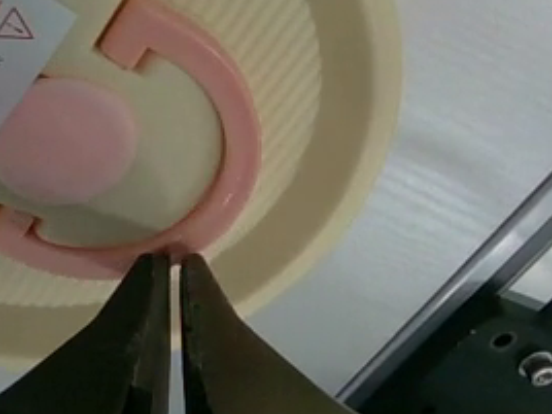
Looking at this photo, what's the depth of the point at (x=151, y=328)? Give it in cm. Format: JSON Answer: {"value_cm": 11.1}
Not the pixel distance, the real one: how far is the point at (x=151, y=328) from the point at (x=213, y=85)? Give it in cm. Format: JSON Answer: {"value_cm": 4.1}
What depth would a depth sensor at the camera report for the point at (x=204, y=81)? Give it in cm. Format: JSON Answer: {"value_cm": 12.7}
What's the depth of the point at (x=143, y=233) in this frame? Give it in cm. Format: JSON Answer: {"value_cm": 14.5}
